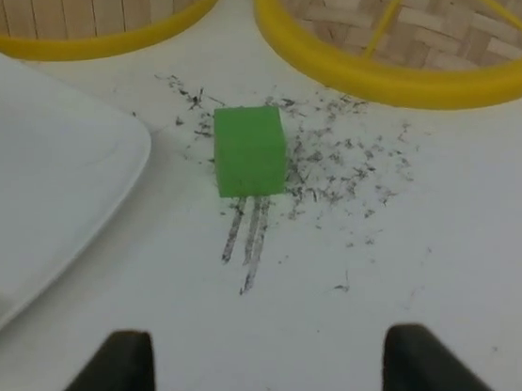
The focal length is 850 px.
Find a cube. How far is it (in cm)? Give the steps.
Pixel: (249, 137)
Edge pixels: (248, 107), (252, 196)
Size in the image = √((252 - 248)² + (196 - 107)²) = 89 px
Real size ≈ 4.7 cm
Distance = focal length × real size / size in the image = 850 × 4.7 / 89 = 44.9 cm
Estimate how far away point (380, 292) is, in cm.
41.1
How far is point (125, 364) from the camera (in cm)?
10.2
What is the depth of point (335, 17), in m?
0.540
